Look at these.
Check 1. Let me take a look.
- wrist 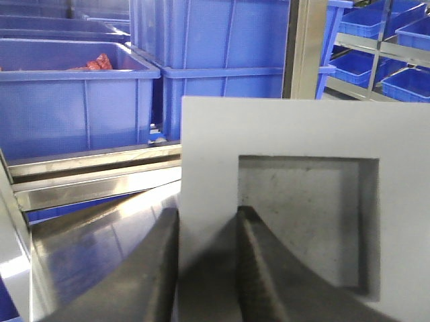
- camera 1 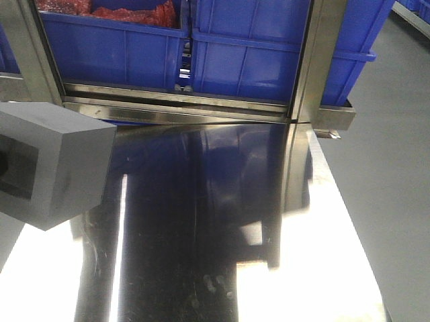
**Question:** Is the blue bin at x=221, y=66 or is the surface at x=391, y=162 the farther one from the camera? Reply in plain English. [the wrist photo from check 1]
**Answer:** For the blue bin at x=221, y=66 versus the surface at x=391, y=162, the deeper object is the blue bin at x=221, y=66.

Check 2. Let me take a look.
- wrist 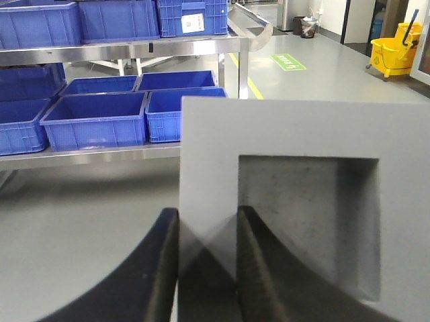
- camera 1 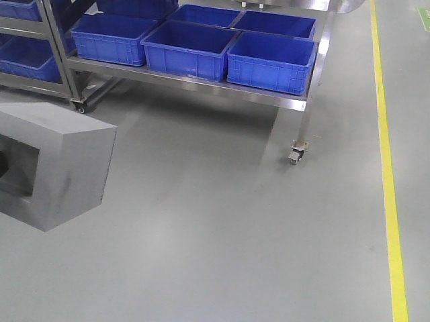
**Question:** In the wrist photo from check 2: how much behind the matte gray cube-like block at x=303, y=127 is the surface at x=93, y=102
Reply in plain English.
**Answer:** The extra depth of the surface at x=93, y=102 over the matte gray cube-like block at x=303, y=127 is 66 inches.

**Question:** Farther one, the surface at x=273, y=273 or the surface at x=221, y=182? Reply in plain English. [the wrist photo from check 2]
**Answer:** Between the surface at x=221, y=182 and the surface at x=273, y=273, the one that lies farther from the camera is the surface at x=221, y=182.

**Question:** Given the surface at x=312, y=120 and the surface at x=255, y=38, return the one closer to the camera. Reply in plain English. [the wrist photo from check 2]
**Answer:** In the depth comparison of the surface at x=312, y=120 and the surface at x=255, y=38, the closer one is the surface at x=312, y=120.

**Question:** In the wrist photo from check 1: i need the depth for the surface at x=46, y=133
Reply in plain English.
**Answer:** In camera coordinates, the surface at x=46, y=133 has a depth of 25 inches.

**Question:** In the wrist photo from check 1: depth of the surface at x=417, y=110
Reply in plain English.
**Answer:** The depth of the surface at x=417, y=110 is 5 inches.

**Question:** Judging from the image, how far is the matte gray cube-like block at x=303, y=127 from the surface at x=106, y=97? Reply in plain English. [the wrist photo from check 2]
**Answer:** Straight-line distance, the matte gray cube-like block at x=303, y=127 to the surface at x=106, y=97: 71 inches.

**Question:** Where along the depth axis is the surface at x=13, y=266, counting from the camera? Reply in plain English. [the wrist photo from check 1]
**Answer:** The surface at x=13, y=266 sits 23 inches from the camera.

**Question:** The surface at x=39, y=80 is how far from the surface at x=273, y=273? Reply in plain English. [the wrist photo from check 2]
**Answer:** Between the surface at x=273, y=273 and the surface at x=39, y=80, the distance is 77 inches.

